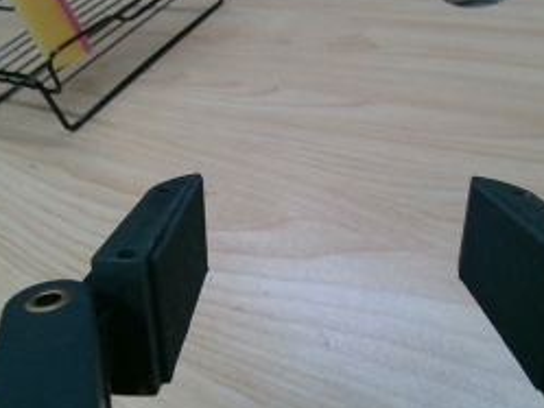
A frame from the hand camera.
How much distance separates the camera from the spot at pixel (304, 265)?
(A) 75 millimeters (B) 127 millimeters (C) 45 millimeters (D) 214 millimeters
(D)
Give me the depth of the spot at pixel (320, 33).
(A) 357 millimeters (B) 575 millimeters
(A)
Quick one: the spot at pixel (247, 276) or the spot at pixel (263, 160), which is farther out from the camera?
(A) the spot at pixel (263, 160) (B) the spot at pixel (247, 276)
(A)
